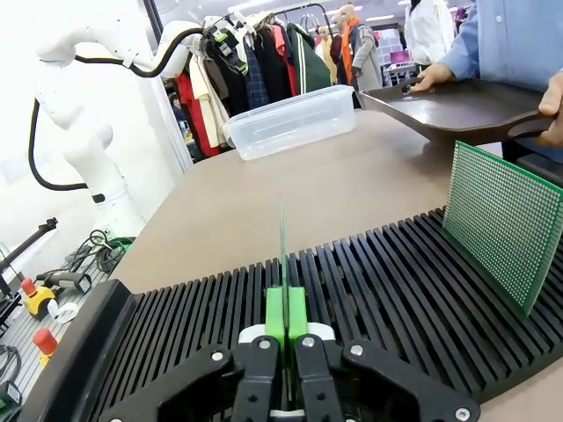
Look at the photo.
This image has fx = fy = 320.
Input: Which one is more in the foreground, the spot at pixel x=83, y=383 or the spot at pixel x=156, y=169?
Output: The spot at pixel x=83, y=383.
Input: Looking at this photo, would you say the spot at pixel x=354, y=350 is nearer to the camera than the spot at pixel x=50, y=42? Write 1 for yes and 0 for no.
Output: 1
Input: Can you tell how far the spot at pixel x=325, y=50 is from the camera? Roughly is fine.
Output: 3.63 meters.
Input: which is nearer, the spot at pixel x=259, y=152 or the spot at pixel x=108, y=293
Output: The spot at pixel x=108, y=293.
